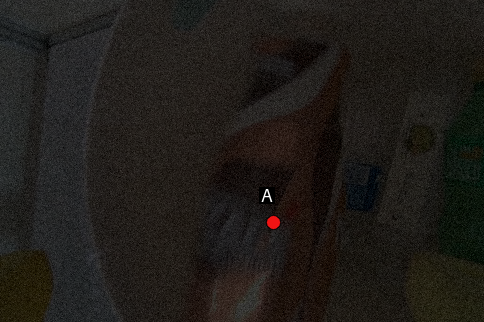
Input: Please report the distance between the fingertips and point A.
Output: about 1.8 inches
